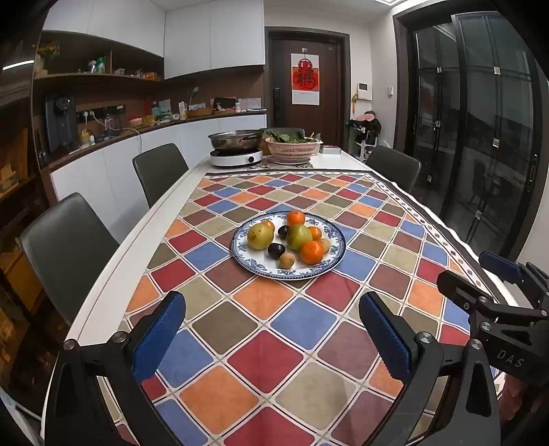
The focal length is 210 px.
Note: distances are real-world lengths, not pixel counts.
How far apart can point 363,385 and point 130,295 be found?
0.375m

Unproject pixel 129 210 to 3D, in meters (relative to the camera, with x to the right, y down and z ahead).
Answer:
(-0.882, -0.144, 1.080)

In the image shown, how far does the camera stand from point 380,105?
1775 millimetres

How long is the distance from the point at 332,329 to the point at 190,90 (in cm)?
246.9

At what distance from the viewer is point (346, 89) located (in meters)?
1.912

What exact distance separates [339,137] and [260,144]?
181.8 cm

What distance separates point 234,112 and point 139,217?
1423mm

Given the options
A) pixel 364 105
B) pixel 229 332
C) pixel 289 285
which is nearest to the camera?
pixel 229 332

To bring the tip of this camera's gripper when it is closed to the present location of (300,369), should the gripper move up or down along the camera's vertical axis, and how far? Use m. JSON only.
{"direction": "down", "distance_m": 0.123}

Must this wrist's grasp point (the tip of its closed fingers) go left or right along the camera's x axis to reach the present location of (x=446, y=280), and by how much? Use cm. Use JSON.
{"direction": "right", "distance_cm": 12.8}

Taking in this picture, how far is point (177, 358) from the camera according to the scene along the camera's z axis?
8.41 inches

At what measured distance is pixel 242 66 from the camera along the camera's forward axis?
153.2cm

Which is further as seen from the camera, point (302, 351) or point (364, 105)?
point (364, 105)

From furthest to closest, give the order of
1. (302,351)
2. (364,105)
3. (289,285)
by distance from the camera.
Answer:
(364,105), (289,285), (302,351)

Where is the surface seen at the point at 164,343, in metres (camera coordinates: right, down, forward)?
(-0.049, 0.050, 0.078)

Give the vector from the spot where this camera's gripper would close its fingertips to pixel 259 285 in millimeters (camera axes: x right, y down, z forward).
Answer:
(-20, 47, 196)

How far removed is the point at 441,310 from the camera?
0.809 ft

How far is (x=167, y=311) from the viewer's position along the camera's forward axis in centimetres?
8.5

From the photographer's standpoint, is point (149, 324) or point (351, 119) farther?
point (351, 119)

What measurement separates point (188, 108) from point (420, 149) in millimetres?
2382

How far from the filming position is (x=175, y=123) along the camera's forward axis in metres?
1.673

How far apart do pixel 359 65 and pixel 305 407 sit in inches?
110.75

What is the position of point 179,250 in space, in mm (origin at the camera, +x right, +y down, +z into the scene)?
(-191, 35, 405)

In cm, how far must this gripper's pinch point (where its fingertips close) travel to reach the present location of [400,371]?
9.1

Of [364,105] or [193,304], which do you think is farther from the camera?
[364,105]

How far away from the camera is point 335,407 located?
161 millimetres

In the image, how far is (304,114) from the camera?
221.6 centimetres
